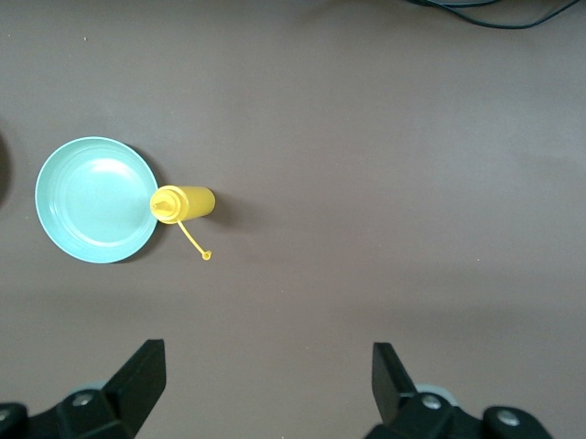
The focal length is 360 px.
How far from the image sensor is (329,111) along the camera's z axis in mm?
552

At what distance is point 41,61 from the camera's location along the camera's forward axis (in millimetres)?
556

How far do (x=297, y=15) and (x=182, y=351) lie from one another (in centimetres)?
57.5

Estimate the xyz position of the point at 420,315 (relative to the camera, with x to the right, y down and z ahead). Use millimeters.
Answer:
(207, 157, 583)

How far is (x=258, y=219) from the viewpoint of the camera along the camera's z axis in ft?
1.877

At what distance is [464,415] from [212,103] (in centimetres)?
54.2

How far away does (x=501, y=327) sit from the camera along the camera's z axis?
1.908 ft

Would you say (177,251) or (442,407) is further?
(177,251)

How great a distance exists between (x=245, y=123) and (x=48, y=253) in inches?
15.65

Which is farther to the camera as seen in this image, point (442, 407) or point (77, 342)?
point (77, 342)

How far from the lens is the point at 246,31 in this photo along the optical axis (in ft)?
1.780

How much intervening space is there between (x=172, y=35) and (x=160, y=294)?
16.34 inches

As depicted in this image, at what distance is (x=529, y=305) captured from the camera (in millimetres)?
576

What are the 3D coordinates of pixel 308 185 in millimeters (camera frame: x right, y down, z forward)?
(20, -57, 565)

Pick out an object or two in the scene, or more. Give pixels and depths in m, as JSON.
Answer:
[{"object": "yellow mustard bottle", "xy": [182, 202], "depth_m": 0.432}, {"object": "empty mint-green plate", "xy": [94, 198], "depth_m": 0.569}]

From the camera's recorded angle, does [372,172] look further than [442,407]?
Yes

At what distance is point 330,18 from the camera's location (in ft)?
1.763

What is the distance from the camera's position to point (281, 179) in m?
0.565
